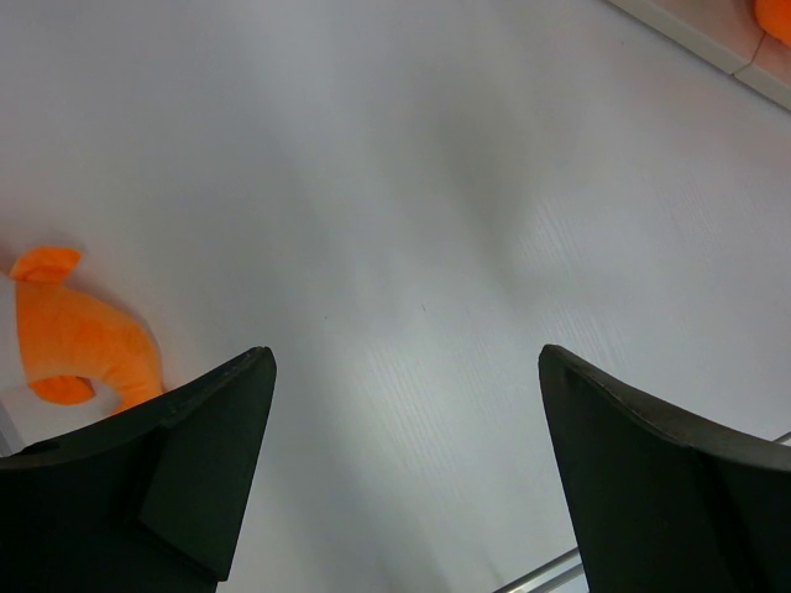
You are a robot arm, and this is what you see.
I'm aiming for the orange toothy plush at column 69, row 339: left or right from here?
left
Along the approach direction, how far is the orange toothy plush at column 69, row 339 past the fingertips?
around 11.6 centimeters
